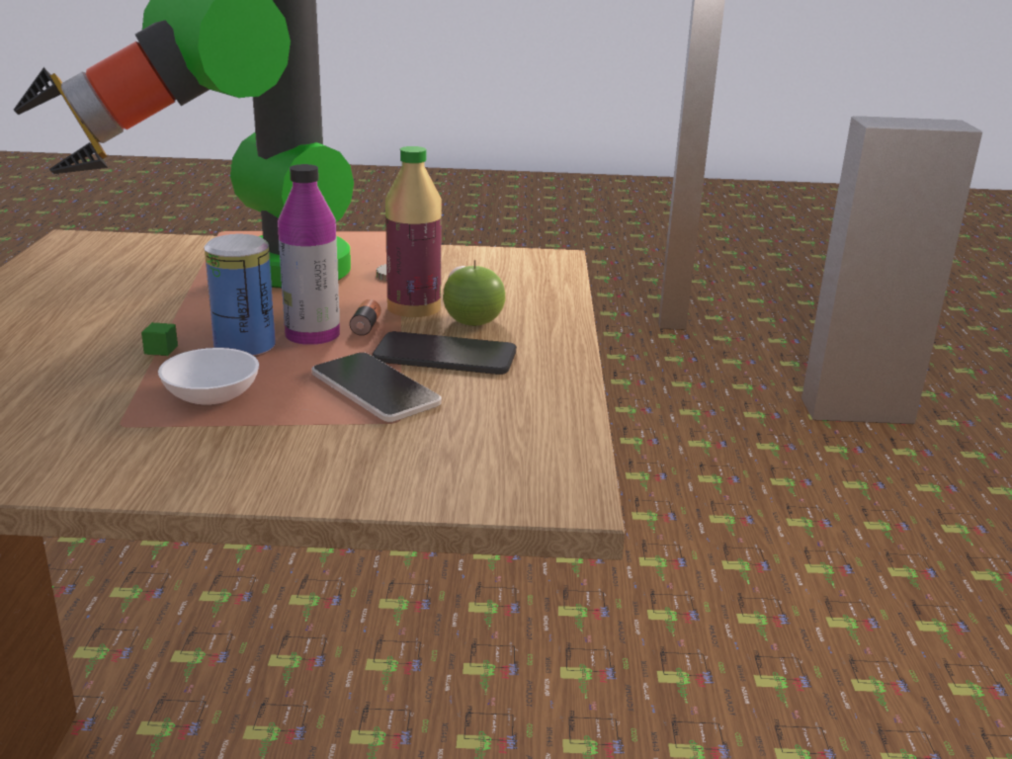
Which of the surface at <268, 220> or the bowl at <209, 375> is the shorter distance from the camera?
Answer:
the bowl at <209, 375>
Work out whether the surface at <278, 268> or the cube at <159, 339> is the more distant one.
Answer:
the surface at <278, 268>
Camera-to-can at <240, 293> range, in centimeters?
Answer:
about 107.3 cm
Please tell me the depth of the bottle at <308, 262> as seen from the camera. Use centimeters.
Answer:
about 110.8 cm
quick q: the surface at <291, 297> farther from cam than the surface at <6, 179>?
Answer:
no
